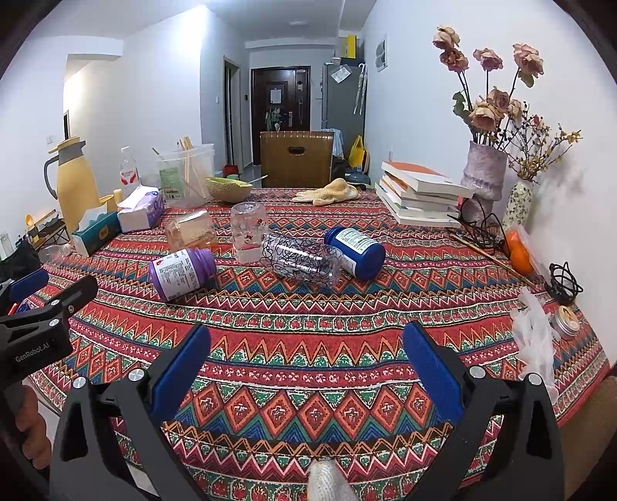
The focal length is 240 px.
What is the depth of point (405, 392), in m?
0.202
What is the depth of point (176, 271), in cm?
29.2
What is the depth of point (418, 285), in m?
0.352
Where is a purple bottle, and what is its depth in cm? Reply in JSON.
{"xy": [183, 272], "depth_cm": 29.8}
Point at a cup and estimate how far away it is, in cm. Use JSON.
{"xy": [249, 231], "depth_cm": 36.3}
